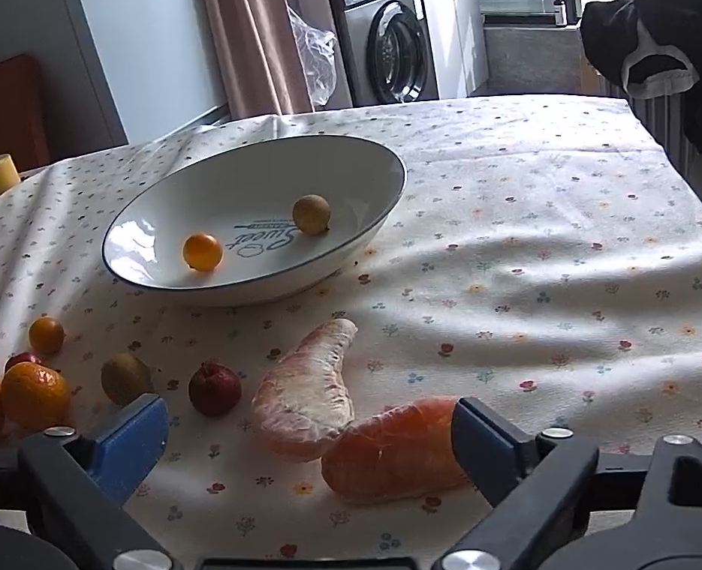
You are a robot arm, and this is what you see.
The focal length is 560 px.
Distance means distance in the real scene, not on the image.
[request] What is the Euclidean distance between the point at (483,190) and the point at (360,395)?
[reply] ~20.5 centimeters
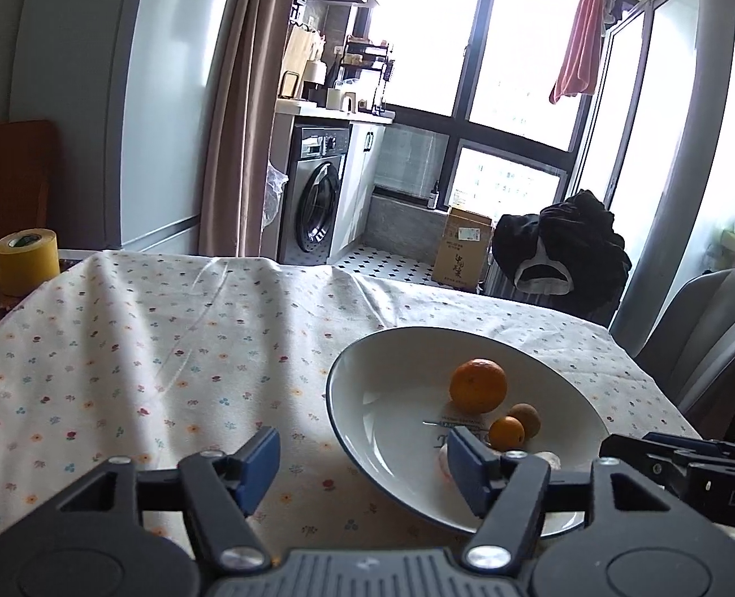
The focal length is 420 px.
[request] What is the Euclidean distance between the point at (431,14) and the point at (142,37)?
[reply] ~242.0 centimeters
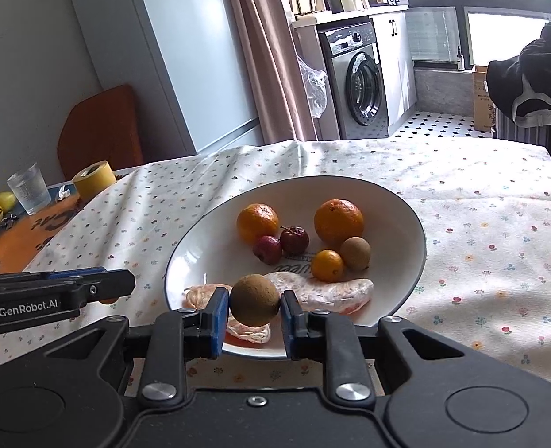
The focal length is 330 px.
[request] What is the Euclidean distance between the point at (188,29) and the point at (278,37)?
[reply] ~38.6 centimeters
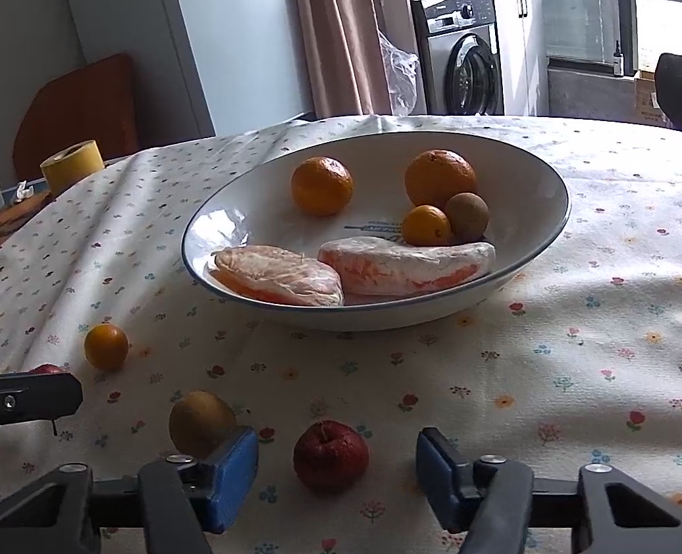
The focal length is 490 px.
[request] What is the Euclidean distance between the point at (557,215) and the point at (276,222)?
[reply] ~17.3 centimeters
